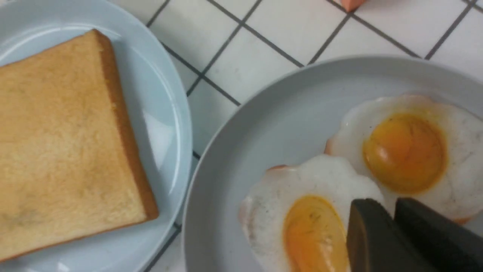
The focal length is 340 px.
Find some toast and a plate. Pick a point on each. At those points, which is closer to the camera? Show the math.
Toast: pixel (76, 193), depth ~ 19.8 cm
Plate: pixel (44, 22), depth ~ 23.0 cm
Depths: 19.8 < 23.0
Closer to the camera: toast
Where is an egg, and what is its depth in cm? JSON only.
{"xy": [294, 212], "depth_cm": 16.6}
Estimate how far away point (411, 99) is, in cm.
18.1
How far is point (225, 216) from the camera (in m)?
0.20
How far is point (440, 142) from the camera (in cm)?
17.5
